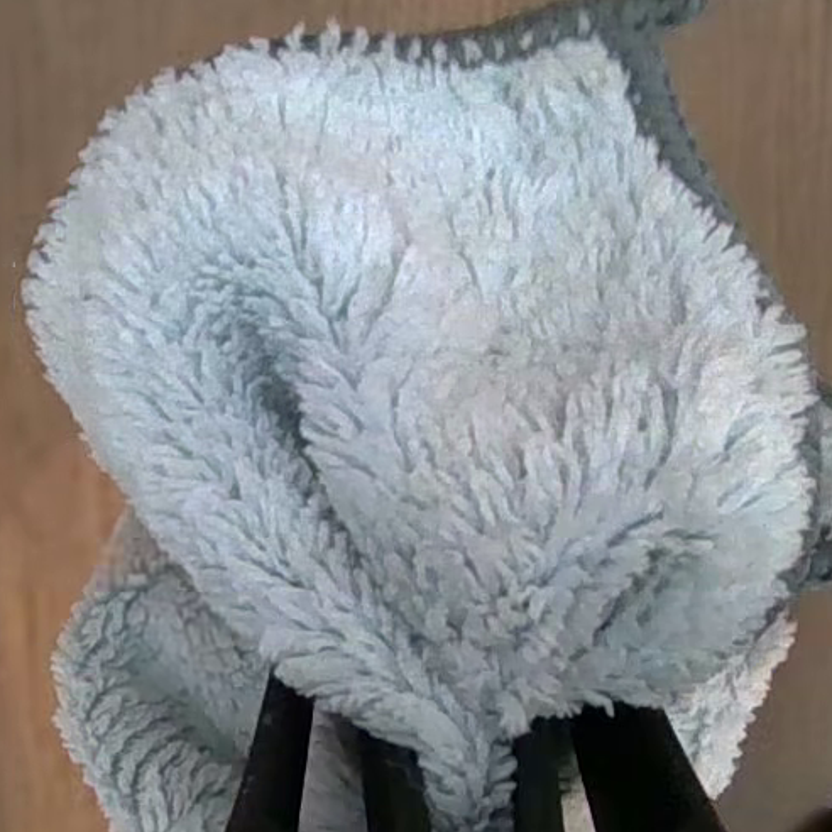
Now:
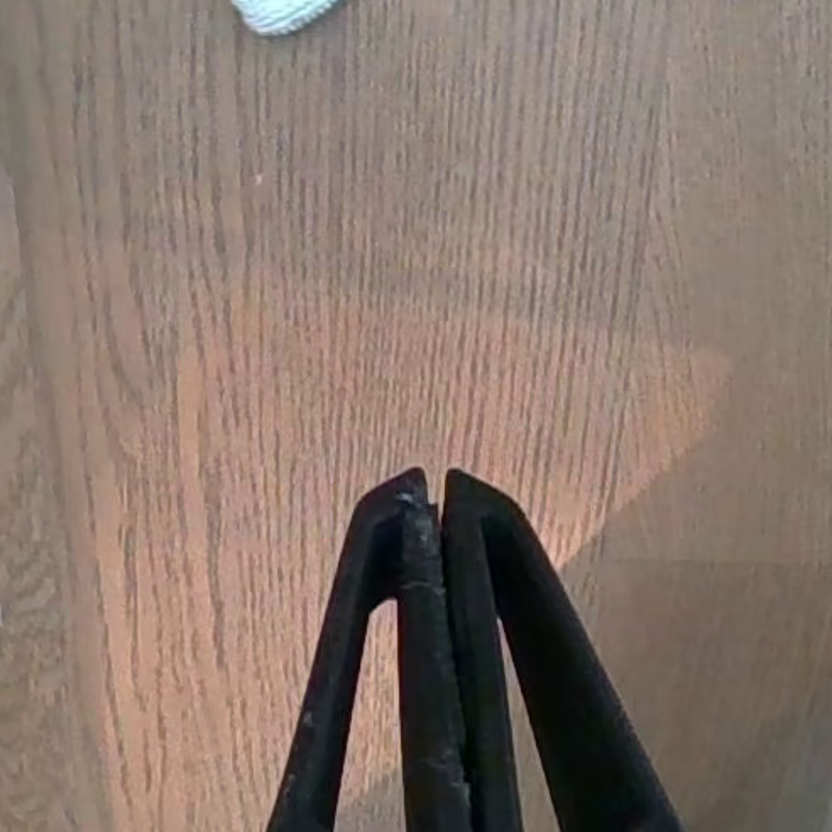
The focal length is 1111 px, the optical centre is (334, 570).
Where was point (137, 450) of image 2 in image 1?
[39, 504]
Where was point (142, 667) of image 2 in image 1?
[44, 708]
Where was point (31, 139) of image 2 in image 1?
out of view
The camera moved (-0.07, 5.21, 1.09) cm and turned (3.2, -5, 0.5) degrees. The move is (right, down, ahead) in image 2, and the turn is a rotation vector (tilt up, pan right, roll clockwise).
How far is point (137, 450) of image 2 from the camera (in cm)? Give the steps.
Match in image 1: (39, 504)
Lens distortion: small
Without the rotation = (39, 504) rotated by (-3.2, 5, -0.5) degrees = (141, 569)
Shift in y = 569 - 450 = 119 px
Pixels from centre = 569 - 570 = -1 px
Depth = (focal length * move down - pixels from centre * move ahead) / shift = (1111 * 5.21 - (-1) * 1.09) / 119 = (5788.31 - (-1.09)) / 119 = 5789.4 / 119 = 48.7 cm
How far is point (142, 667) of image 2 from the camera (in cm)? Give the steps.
Match in image 1: (44, 708)
Lens distortion: small
Without the rotation = (44, 708) rotated by (-3.2, 5, -0.5) degrees = (145, 770)
Shift in y = 770 - 667 = 103 px
Pixels from centre = 770 - 570 = 200 px
Depth = (focal length * move down - pixels from centre * move ahead) / shift = (1111 * 5.21 - 200 * 1.09) / 103 = (5788.31 - 218) / 103 = 5570.31 / 103 = 54.1 cm
